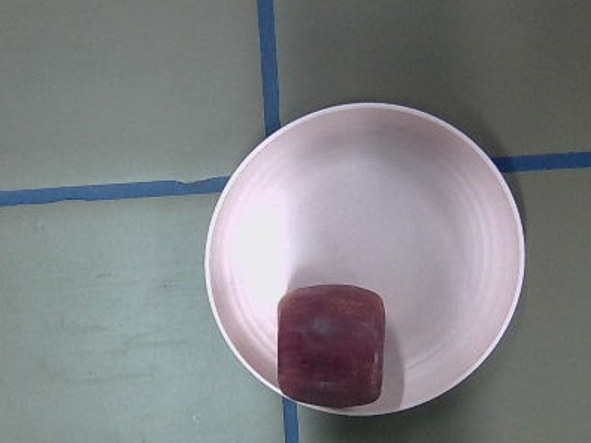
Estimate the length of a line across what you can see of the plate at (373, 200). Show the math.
Real size ~ 19.5 cm
Edges: (205, 258), (523, 258)
Size in pixels = 523 - 205 = 318 px
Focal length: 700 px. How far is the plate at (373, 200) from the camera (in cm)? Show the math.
Distance from the camera = focal length * real size / size in pixels = 700 * 19.5 / 318 = 42.9 cm
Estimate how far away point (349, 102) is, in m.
0.432
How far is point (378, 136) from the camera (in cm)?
42.7
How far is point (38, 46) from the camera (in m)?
0.426
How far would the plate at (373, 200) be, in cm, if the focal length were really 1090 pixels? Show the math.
Distance from the camera = focal length * real size / size in pixels = 1090 * 19.5 / 318 = 66.8 cm
